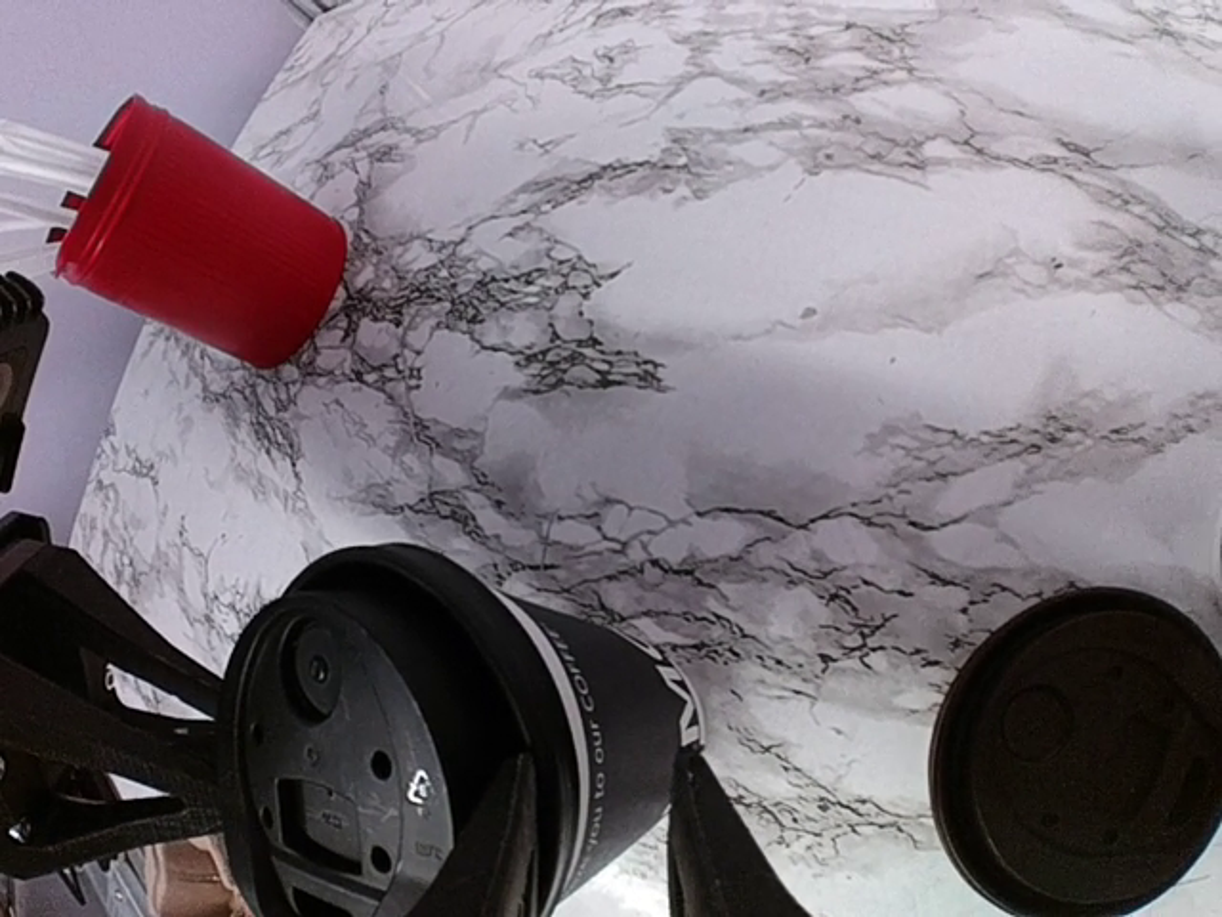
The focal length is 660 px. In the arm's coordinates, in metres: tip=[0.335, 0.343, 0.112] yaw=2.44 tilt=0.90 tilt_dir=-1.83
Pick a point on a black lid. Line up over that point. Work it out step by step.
Black lid: pixel (1075, 763)
Going straight down, the gripper lands at: (767, 725)
Gap right in the picture ~ 0.085 m
Gap up in the picture ~ -0.014 m
Picture right, in the arm's axes = (cos(yaw), sin(yaw)) = (cos(2.44), sin(2.44)) = (-0.764, 0.645)
Picture up, in the arm's axes = (-sin(yaw), cos(yaw)) = (-0.645, -0.764)
Move = gap right * picture right + gap up * picture up = 0.085 * (-0.764, 0.645) + (-0.014) * (-0.645, -0.764) = (-0.056, 0.066) m
New position = tip + move = (0.335, 0.343) + (-0.056, 0.066) = (0.279, 0.409) m
Length of the move = sqrt((-0.056)**2 + 0.066**2) = 0.087 m
Lined up before the move (within 0.02 m)? 0.087 >= 0.02, so no
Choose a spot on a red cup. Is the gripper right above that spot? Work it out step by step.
Red cup: pixel (193, 239)
Going straight down, the gripper lands at: (767, 725)
Gap right in the picture ~ -0.233 m
Gap up in the picture ~ 0.211 m
Picture right, in the arm's axes = (cos(yaw), sin(yaw)) = (cos(2.44), sin(2.44)) = (-0.764, 0.645)
Picture up, in the arm's axes = (-sin(yaw), cos(yaw)) = (-0.645, -0.764)
Move = gap right * picture right + gap up * picture up = -0.233 * (-0.764, 0.645) + 0.211 * (-0.645, -0.764) = (0.042, -0.311) m
New position = tip + move = (0.335, 0.343) + (0.042, -0.311) = (0.377, 0.032) m
Length of the move = sqrt(0.042**2 + (-0.311)**2) = 0.314 m
Lined up (within 0.02 m)? 0.314 >= 0.02, so no
